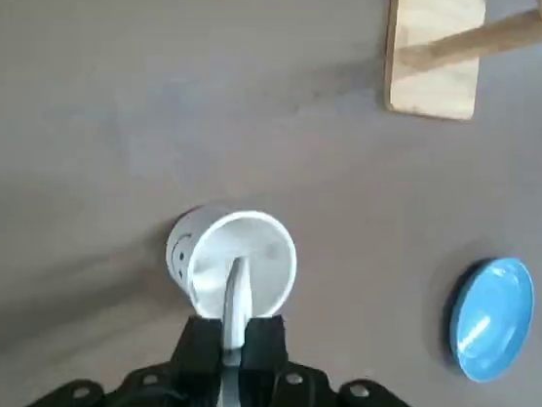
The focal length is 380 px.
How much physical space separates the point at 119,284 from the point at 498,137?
0.568m

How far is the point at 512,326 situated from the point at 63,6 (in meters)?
0.755

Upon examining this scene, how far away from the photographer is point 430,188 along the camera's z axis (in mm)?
519

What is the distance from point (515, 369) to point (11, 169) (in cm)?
81.7

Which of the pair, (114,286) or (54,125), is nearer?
(54,125)

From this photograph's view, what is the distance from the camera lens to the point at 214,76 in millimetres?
358

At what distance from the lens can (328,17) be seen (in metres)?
0.413

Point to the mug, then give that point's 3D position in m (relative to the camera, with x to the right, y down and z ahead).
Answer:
(271, 257), at (0.000, 0.048, 0.334)

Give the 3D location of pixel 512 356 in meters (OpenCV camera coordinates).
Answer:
(0.400, 0.254, 0.623)

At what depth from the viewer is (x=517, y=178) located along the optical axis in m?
0.616

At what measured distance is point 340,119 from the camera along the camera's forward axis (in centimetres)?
43.4

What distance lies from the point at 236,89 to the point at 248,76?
0.060ft

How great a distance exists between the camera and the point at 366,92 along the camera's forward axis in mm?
448

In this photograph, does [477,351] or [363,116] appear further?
[477,351]

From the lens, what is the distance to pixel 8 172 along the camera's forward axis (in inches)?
11.18

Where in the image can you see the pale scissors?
[232, 296]

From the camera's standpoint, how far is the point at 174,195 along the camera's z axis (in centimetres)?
34.9

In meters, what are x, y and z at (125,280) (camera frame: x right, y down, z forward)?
(-0.132, 0.070, 0.334)

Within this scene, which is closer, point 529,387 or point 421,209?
point 421,209
